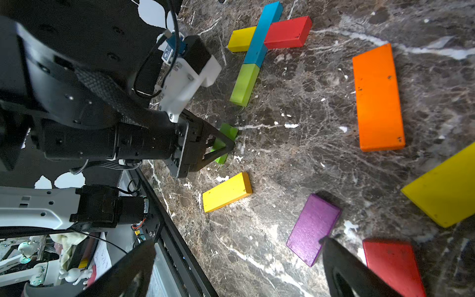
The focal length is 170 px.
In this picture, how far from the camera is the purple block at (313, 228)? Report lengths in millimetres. 161 mm
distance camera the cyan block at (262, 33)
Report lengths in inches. 10 in
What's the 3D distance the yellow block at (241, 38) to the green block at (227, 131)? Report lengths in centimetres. 16 cm
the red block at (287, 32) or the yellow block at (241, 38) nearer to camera the red block
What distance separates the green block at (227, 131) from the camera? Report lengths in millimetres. 268 mm
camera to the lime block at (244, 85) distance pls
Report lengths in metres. 0.26 m
